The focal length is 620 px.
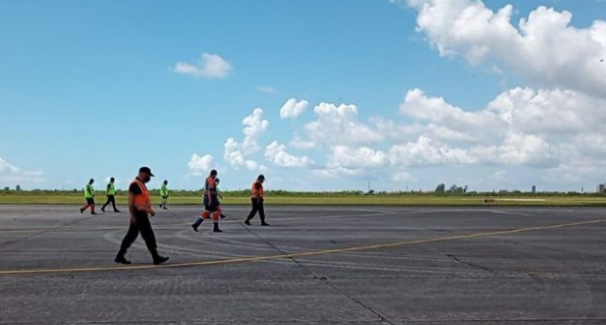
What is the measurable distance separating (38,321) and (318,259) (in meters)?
6.27

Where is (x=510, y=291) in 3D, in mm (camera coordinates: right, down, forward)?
(2912, 1809, 8729)

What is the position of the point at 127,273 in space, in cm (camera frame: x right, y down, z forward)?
(-282, 178, 999)

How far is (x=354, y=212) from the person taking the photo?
32.5m

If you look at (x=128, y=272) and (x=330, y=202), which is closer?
(x=128, y=272)

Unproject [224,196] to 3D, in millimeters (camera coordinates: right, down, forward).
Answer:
(-8944, 3921, 70939)

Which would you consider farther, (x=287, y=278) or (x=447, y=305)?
(x=287, y=278)

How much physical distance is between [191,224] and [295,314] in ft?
50.7

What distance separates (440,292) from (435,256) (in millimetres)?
4130

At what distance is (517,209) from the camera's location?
128 ft

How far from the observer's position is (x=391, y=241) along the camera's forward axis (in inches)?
626

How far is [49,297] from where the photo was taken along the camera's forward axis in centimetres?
782

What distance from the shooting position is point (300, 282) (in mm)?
9234

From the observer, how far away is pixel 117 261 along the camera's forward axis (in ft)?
36.8

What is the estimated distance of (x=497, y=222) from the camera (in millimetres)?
24979

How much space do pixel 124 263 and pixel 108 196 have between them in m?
20.8

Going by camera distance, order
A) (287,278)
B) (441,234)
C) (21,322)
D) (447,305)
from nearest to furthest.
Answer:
(21,322), (447,305), (287,278), (441,234)

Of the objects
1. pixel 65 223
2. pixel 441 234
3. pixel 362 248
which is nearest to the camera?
pixel 362 248

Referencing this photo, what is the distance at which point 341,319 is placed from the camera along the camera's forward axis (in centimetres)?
674

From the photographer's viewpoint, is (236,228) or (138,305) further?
(236,228)

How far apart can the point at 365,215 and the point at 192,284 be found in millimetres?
20890

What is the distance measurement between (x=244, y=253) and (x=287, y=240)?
10.7 ft

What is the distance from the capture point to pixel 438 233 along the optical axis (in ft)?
61.7
